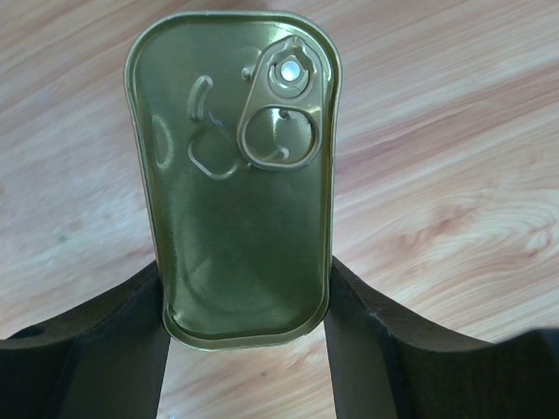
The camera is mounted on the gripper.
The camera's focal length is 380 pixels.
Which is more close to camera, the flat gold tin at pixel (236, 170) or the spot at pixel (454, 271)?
The flat gold tin at pixel (236, 170)

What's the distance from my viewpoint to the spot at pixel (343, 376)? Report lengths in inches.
4.1 in

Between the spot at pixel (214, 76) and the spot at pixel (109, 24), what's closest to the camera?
The spot at pixel (214, 76)

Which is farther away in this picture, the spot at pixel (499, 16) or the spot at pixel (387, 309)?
The spot at pixel (499, 16)

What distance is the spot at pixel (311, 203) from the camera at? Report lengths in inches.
4.4 in

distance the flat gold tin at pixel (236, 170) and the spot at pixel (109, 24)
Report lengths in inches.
3.0 in

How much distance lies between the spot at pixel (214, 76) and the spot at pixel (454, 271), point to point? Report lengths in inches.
6.9 in

